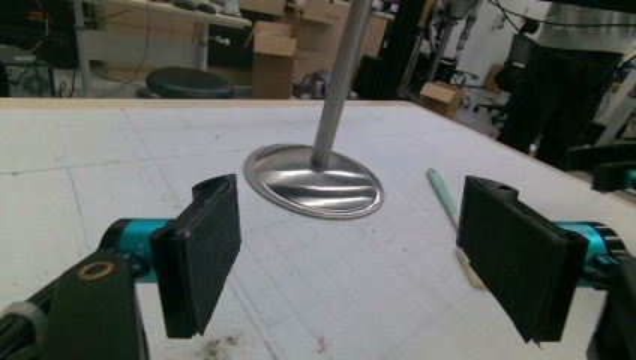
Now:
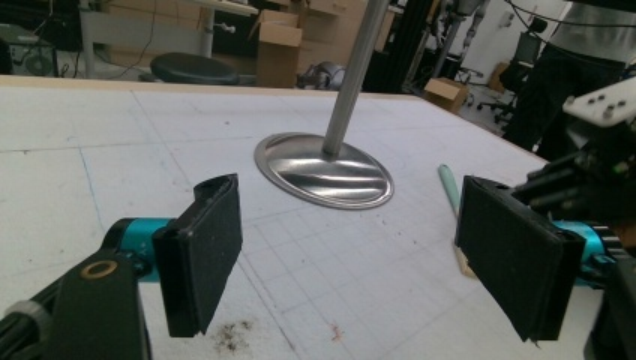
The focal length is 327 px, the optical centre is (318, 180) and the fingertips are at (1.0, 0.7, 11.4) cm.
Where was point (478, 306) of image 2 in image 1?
[468, 312]
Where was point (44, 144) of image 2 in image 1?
[32, 166]
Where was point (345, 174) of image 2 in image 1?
[334, 184]
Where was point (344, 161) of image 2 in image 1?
[333, 171]
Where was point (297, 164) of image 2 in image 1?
[286, 175]
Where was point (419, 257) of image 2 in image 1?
[408, 264]
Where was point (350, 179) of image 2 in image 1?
[339, 188]
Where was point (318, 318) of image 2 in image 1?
[304, 331]
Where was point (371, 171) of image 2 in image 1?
[360, 180]
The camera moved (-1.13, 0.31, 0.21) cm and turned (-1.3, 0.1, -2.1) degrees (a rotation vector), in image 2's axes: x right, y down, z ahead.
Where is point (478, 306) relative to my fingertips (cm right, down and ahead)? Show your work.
Same point in image 1: (468, 312)
Lens distortion: small
With the camera's turn undone = (468, 312) rotated by (1.3, -0.1, 2.1) degrees = (461, 309)
Parallax in x = 461 − 478 = -17 px
Pixels from centre = 461 − 318 = 143 px
Depth = (focal length × move right − pixels from centre × move ahead) ÷ parallax = (327 × (-1.13) − 143 × 0.21) ÷ (-17) = (-369.51 − 30.03) ÷ (-17) = -399.54 ÷ (-17) = 23.5 cm
Right of the camera ≈ 11.7 cm
Down from the camera ≈ 9.2 cm
From the fingertips = (right, down, depth) − fingertips = (11.7, 9.2, 23.5) − (1.0, 0.7, 11.4) = (10.7, 8.5, 12.1) cm
Would the fingertips close on that exact spot? no
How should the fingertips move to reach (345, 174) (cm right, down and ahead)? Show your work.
Same point in image 1: (334, 184)
Lens distortion: small
With the camera's turn undone = (334, 184) rotated by (1.3, -0.1, 2.1) degrees = (333, 177)
Parallax in x = 333 − 345 = -12 px
Pixels from centre = 333 − 318 = 15 px
Depth = (focal length × move right − pixels from centre × move ahead) ÷ parallax = (327 × (-1.13) − 15 × 0.21) ÷ (-12) = (-369.51 − 3.15) ÷ (-12) = -372.66 ÷ (-12) = 31.1 cm
Right of the camera = (x − centre x) × depth ÷ focal length = (345 − 318) × 31.1 ÷ 327 = 2.6 cm
Down from the camera = (y − centre y) × depth ÷ focal length = (174 − 180) × 31.1 ÷ 327 = -0.6 cm
From the fingertips = (right, down, depth) − fingertips = (2.6, -0.6, 31.1) − (1.0, 0.7, 11.4) = (1.6, -1.3, 19.7) cm
Would the fingertips close on that exact spot? no
